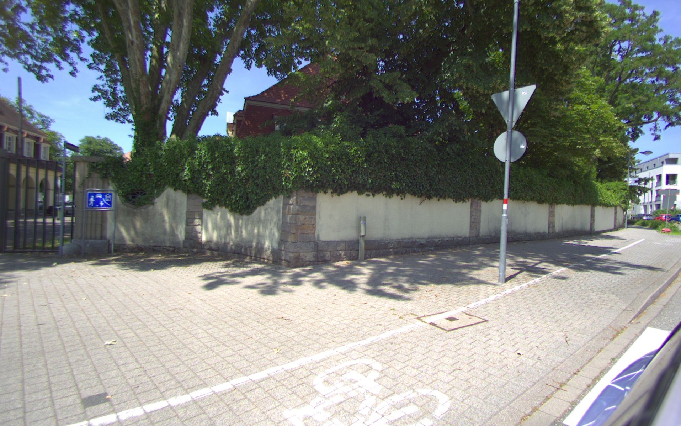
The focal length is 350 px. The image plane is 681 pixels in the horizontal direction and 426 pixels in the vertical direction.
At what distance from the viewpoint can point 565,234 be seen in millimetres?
16124

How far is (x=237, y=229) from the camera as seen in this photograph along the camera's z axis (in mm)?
9905

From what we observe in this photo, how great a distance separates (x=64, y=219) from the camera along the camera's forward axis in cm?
1089

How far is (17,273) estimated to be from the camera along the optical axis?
735cm

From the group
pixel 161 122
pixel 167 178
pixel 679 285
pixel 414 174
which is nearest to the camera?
pixel 679 285

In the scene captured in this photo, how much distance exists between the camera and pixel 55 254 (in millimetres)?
10240

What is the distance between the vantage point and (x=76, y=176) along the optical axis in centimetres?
1056

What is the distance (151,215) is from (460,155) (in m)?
9.71

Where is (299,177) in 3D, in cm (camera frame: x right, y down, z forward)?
(-94, -78, 804)

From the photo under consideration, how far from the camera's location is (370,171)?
903 centimetres

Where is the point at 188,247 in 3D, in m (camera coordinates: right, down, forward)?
(-4.58, 0.98, 10.56)

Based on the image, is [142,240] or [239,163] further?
[142,240]

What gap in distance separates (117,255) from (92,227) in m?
1.44

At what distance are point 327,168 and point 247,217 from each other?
2.90 metres

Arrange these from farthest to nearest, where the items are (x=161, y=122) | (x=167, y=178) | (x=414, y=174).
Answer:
1. (x=161, y=122)
2. (x=167, y=178)
3. (x=414, y=174)

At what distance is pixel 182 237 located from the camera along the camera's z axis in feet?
35.2

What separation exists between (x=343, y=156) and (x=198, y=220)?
16.2 ft

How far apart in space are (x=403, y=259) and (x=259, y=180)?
4.10 metres

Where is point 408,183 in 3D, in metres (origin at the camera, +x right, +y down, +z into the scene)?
(1.87, -0.79, 9.74)

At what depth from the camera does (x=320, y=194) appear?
853cm

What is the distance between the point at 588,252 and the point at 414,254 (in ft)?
18.3

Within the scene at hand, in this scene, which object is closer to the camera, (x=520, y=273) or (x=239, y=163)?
(x=520, y=273)
